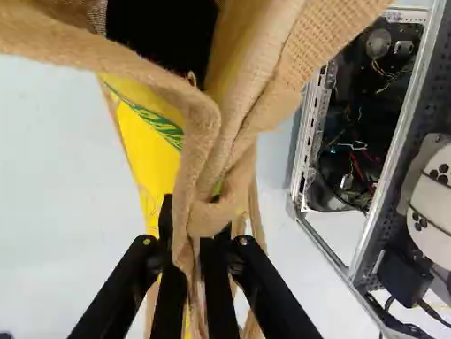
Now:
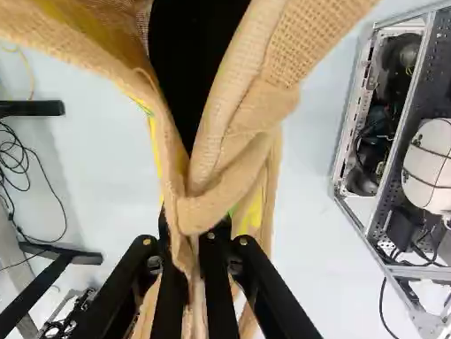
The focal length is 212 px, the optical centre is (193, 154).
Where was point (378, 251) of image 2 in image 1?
[371, 304]
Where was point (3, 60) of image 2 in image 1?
out of view
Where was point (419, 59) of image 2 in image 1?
[423, 52]
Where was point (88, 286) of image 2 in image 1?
out of view
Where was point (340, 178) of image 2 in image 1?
[300, 194]
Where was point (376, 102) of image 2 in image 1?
[334, 103]
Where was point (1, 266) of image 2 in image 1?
out of view
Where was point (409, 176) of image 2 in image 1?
[428, 224]
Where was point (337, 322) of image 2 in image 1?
hidden
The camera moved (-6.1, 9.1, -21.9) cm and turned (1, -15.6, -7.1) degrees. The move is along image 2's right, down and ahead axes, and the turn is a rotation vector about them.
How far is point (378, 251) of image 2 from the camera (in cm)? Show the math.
In image 1: (371, 304)
Lens distortion: too large to triangulate
Estimated depth ≈ 49.0 cm
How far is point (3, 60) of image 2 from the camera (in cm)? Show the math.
In image 1: out of view, so can't triangulate
Estimated depth ≈ 91.0 cm
